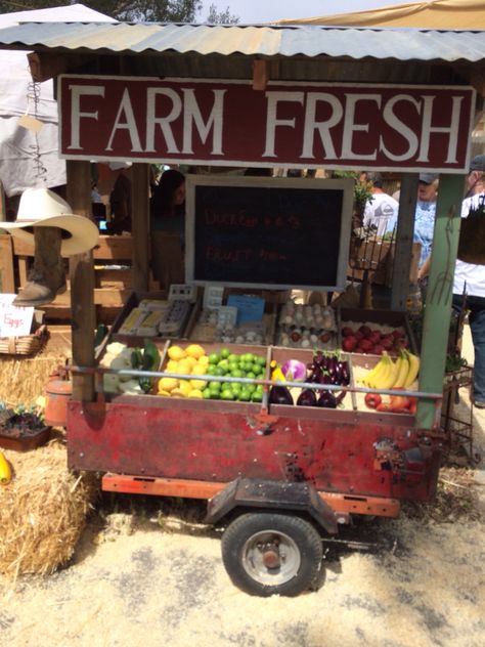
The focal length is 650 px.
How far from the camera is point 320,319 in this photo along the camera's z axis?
5789 mm

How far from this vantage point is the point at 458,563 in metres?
4.55

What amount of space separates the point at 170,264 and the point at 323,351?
2275 mm

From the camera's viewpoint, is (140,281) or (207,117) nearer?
(207,117)

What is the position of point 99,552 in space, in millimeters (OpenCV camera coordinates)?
(-989, 1584, 4469)

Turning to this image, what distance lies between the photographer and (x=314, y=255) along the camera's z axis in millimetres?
6070

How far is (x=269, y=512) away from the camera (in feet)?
13.0

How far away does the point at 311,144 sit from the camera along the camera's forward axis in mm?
3814

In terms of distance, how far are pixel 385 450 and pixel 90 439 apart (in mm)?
1930

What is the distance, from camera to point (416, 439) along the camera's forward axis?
4039 mm

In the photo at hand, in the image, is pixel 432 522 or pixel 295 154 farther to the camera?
pixel 432 522

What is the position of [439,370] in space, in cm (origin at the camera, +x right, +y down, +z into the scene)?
(122, 29, 400)

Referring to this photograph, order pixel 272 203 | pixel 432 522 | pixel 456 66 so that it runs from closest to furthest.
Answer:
pixel 456 66 → pixel 432 522 → pixel 272 203

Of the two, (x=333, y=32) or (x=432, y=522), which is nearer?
(x=333, y=32)

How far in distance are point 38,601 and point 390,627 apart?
215 centimetres

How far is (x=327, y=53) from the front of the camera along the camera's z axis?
333 cm

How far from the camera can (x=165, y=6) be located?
84.6 feet

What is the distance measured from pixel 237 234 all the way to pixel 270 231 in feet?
1.02

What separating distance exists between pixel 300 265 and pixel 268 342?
94cm

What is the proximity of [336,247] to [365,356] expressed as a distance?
126 cm

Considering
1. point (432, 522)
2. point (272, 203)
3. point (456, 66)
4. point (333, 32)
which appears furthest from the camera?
point (272, 203)

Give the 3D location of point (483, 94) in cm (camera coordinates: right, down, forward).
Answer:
(132, -125, 354)

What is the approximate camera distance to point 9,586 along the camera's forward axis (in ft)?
13.4
